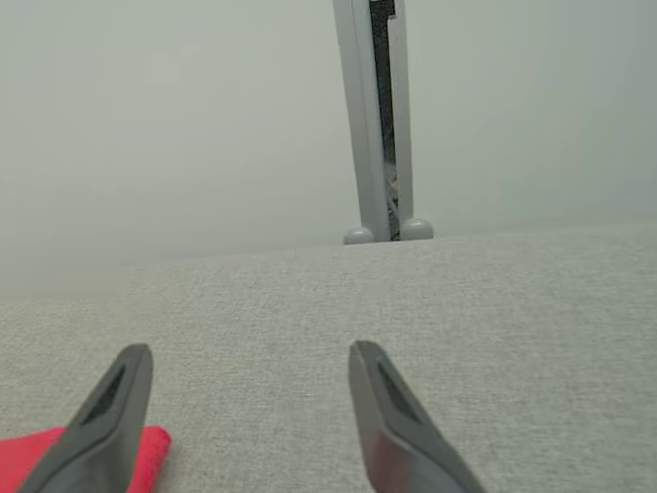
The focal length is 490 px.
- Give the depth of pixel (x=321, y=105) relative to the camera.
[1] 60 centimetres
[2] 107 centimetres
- 1
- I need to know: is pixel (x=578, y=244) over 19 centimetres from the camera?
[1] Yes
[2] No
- 1
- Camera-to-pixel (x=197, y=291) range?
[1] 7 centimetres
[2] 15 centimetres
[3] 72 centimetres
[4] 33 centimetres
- 4
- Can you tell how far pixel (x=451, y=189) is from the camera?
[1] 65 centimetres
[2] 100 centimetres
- 1
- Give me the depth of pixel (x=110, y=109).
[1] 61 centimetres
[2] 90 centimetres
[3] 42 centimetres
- 1
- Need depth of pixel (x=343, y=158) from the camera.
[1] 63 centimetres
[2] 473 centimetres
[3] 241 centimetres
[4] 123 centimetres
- 1
